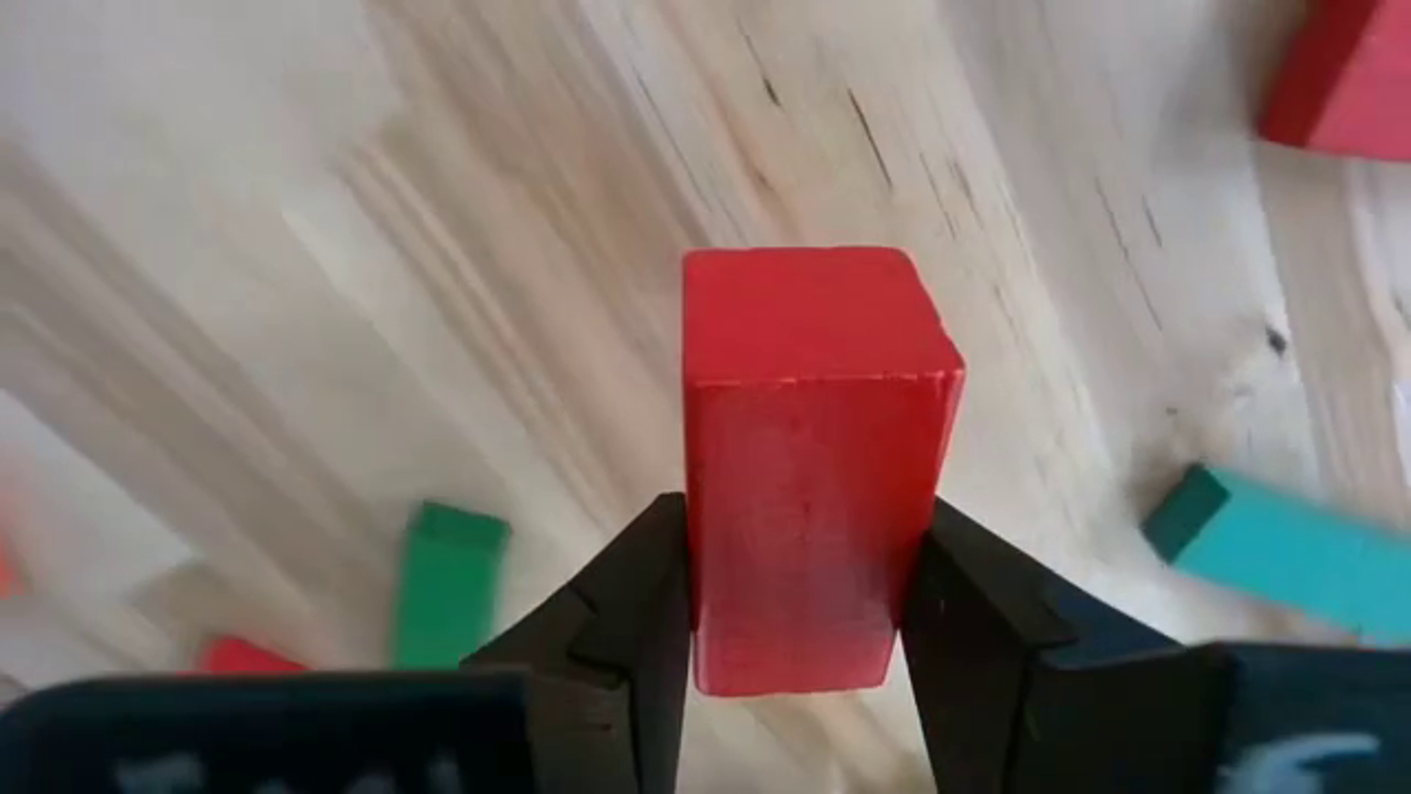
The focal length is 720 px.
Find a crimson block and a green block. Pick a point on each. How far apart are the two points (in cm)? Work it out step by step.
Crimson block: pixel (814, 451), depth ~ 7.7 cm
Green block: pixel (446, 578), depth ~ 18.7 cm
Gap across the image ~ 9.1 cm
Depth gap = 18.7 - 7.7 = 11.0 cm
Distance = sqrt(gap across the image**2 + depth gap**2) = sqrt(9.1**2 + 11.0**2) = 14.3 cm
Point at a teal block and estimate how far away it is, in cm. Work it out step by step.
Location: (1301, 554)
Opposite edges: (1270, 600), (1308, 499)
Size in pixels = sqrt((1308 - 1270)**2 + (600 - 499)**2) = 108 px
Real size ~ 2.9 cm
Distance from the camera = focal length * real size / size in pixels = 720 * 2.9 / 108 = 19.3 cm
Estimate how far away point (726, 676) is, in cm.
10.1
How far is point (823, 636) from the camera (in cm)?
9.6
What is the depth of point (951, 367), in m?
0.073
